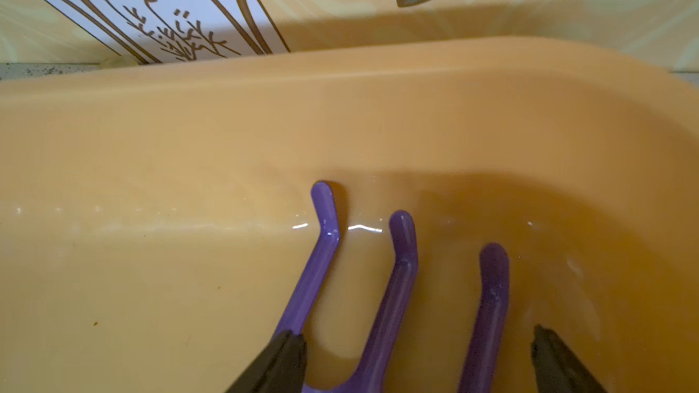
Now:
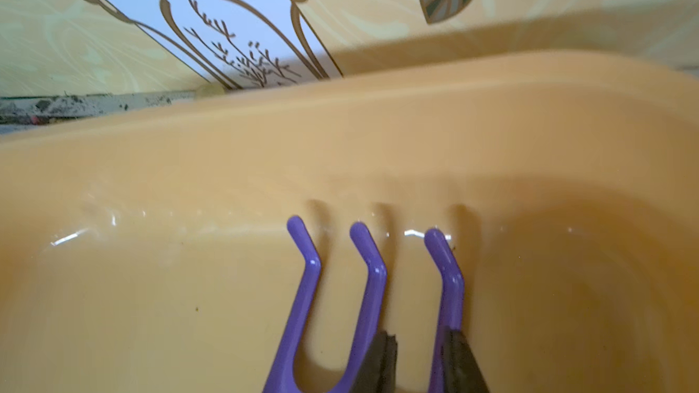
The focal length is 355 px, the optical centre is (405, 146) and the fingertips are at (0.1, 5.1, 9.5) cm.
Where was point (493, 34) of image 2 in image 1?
[468, 22]
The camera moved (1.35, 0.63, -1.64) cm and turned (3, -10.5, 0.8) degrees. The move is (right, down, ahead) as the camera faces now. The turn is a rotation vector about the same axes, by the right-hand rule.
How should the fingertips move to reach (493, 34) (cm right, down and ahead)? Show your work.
Match in image 1: (468, 22)
Lens distortion: small
Without the rotation = (468, 22) rotated by (-3, 10.5, -0.8) degrees = (535, 36)
Shift in x = 535 − 493 = 42 px
Pixels from centre = 535 − 405 = 130 px
Depth = (focal length × move right − pixels from centre × move ahead) ÷ shift = (355 × 1.35 − 130 × (-1.64)) ÷ 42 = (479.25 − (-213.2)) ÷ 42 = 692.45 ÷ 42 = 16.5 cm
Right of the camera ≈ 4.1 cm
Down from the camera ≈ -4.9 cm
Offset = (right, down, depth) − fingertips = (4.1, -4.9, 16.5) − (0.1, 5.1, 9.5) = (4.0, -10.0, 7.0) cm
Is that point where the fingertips would close? no
